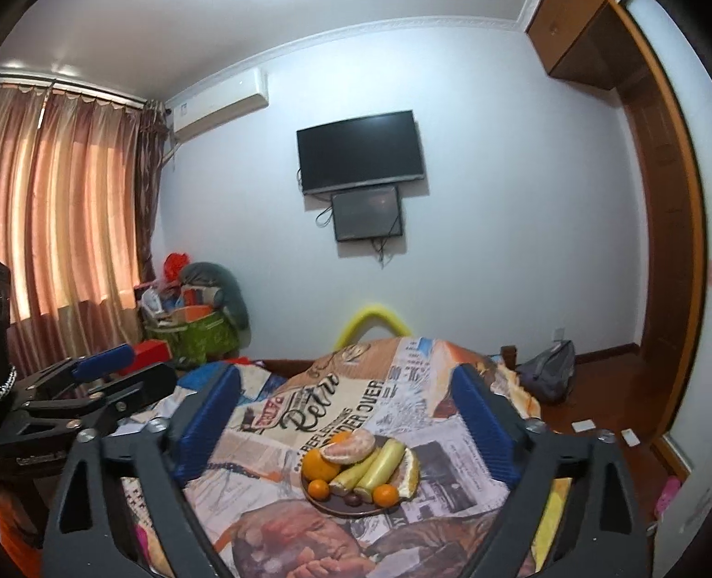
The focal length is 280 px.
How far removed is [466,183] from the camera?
4.941 ft

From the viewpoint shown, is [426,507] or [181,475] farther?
[426,507]

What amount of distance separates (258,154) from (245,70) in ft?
2.610

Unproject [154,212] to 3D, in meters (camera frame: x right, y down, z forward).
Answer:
(-1.637, -0.637, 1.831)

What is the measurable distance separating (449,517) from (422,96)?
1.933m

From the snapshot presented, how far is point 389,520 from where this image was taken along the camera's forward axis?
0.295 meters

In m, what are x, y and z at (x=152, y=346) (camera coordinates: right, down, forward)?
(-0.929, 0.262, 1.036)

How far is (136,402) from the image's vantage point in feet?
0.326

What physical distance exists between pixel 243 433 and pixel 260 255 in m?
1.460

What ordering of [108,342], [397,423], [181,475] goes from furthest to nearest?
1. [108,342]
2. [397,423]
3. [181,475]

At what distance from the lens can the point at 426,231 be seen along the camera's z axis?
5.254 ft

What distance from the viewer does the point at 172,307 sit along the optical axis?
1.642 meters

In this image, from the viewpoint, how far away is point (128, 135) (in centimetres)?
146.3

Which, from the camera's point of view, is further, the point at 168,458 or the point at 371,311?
the point at 371,311

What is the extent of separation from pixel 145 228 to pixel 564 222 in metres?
2.995

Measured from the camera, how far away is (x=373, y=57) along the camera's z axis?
1.437 metres

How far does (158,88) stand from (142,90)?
0.149 m

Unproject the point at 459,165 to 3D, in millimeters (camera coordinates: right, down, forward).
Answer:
(620, -733, 1491)

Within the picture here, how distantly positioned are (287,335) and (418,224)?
1123mm

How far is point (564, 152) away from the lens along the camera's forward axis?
1318mm

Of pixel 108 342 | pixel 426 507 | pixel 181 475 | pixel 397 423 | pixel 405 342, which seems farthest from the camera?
pixel 108 342

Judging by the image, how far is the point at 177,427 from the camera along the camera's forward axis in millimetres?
75

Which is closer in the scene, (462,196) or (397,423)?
(397,423)
